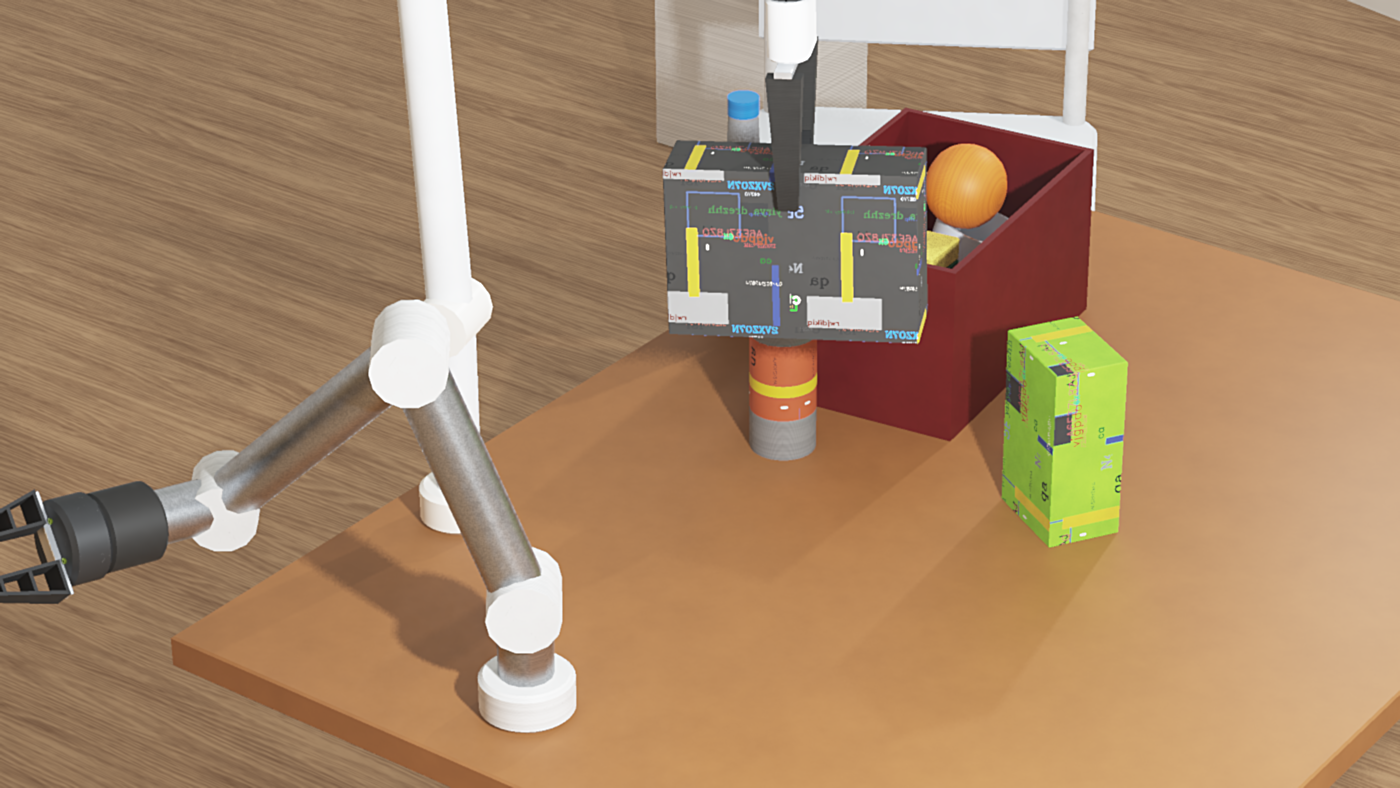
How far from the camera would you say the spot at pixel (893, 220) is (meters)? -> 2.91 m
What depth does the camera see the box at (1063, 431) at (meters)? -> 3.11 m
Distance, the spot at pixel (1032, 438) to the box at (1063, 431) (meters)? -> 0.05 m
